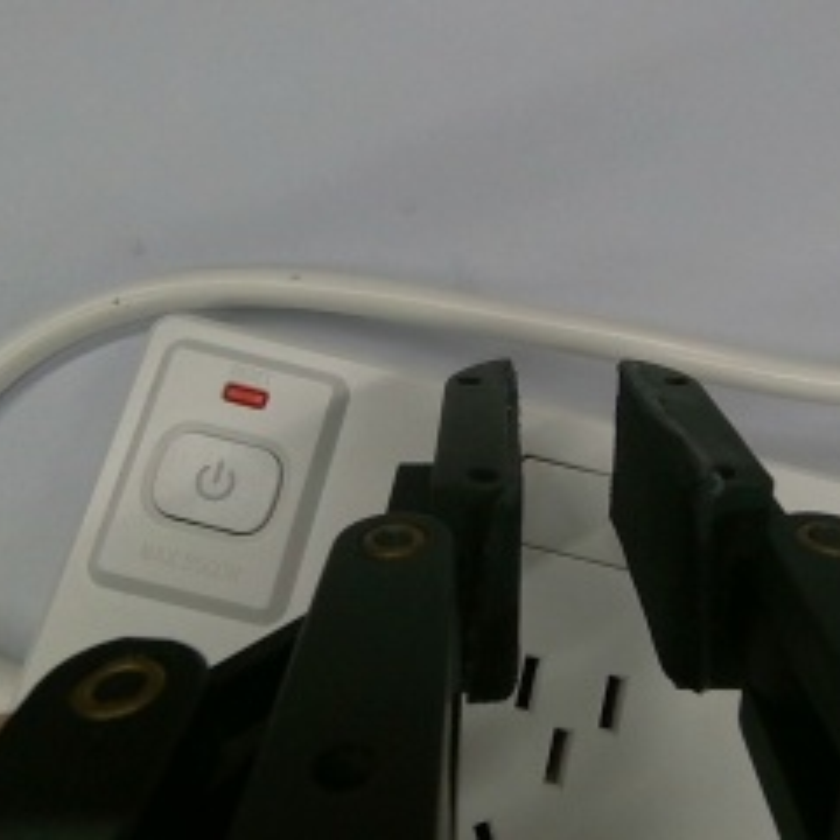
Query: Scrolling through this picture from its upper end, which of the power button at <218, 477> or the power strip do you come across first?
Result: The power button
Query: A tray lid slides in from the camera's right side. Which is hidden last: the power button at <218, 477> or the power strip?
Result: The power button
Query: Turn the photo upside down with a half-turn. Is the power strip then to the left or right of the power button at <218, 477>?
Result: Left
